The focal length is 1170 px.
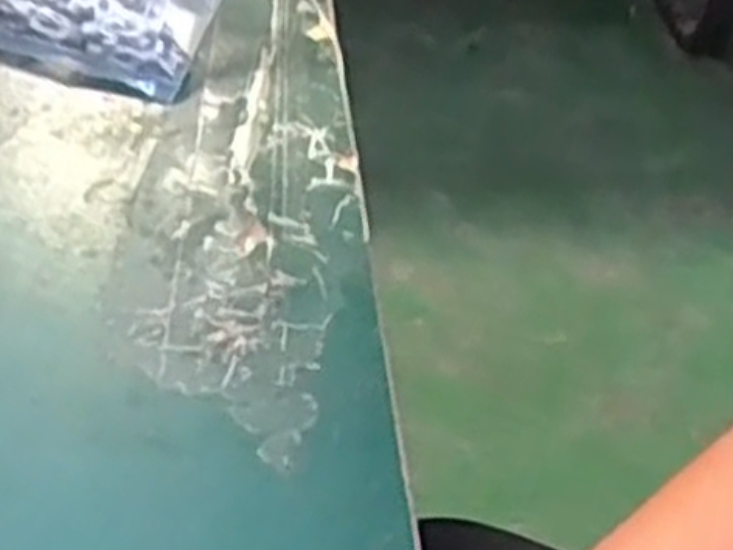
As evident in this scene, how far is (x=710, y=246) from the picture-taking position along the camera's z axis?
1648 millimetres

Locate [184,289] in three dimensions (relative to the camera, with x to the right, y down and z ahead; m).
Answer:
(-0.069, 0.006, 0.446)

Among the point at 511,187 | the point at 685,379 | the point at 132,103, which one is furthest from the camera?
the point at 511,187

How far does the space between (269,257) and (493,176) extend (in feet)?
4.136

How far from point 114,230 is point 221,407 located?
0.341ft

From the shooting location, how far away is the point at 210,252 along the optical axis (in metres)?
0.461

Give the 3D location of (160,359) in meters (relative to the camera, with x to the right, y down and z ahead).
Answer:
(-0.073, 0.030, 0.418)

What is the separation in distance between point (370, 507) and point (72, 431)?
0.104 m

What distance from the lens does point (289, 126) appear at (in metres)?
0.527

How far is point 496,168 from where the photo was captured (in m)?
1.707

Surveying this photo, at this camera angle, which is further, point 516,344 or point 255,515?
point 516,344

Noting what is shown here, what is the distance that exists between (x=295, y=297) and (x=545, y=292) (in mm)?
1177

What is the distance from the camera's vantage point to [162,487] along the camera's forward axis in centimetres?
37.9

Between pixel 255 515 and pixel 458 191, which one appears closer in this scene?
pixel 255 515

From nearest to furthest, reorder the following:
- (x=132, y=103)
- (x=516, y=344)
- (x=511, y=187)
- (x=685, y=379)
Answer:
(x=132, y=103), (x=685, y=379), (x=516, y=344), (x=511, y=187)

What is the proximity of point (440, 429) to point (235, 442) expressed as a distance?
0.894 metres

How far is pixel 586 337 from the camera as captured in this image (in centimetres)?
156.3

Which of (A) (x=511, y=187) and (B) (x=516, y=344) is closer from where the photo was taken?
(B) (x=516, y=344)

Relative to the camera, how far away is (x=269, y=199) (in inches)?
19.17

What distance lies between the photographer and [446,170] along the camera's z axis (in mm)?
1684

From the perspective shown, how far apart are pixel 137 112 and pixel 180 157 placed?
0.037 meters

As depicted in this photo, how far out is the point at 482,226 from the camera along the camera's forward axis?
1.633m

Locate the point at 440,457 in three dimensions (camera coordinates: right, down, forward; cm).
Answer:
(8.0, 19.7, 126.1)
